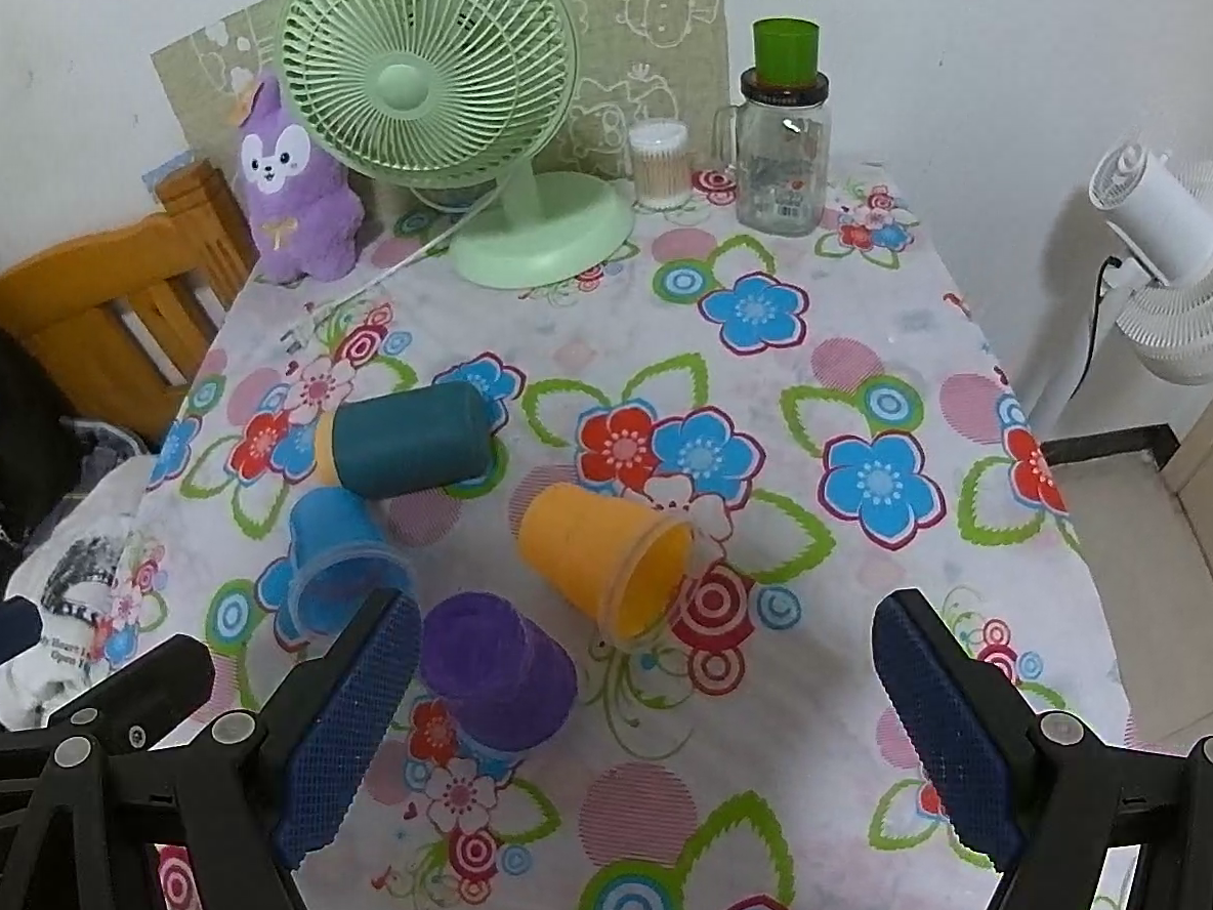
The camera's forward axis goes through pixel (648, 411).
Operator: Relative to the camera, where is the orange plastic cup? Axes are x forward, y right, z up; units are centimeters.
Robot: (29.4, -2.0, -6.1)
